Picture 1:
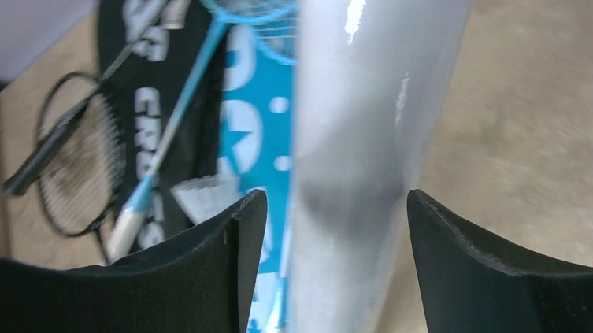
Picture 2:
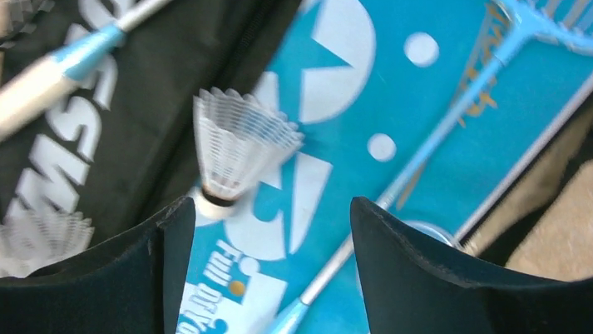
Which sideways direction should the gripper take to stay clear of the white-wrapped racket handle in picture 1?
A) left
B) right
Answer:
B
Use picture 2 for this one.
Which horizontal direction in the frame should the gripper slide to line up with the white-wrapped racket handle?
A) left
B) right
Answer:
A
